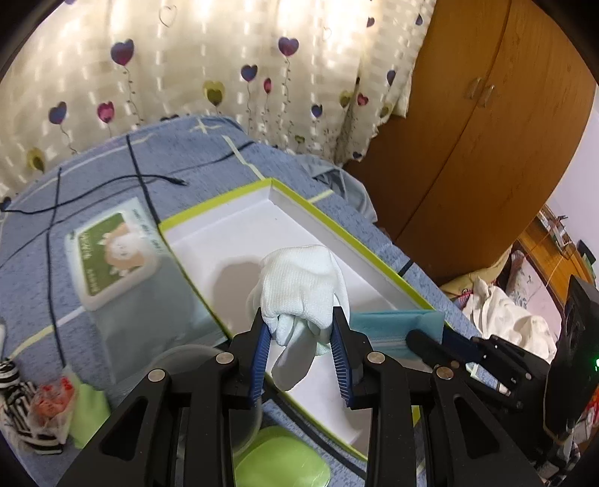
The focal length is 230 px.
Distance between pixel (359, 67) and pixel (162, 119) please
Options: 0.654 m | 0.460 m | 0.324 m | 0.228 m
0.654 m
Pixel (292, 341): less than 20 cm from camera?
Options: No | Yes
Yes
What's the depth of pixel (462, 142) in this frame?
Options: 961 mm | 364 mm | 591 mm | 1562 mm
591 mm
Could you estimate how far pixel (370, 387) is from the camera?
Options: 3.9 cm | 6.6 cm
6.6 cm
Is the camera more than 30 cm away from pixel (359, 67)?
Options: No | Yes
Yes
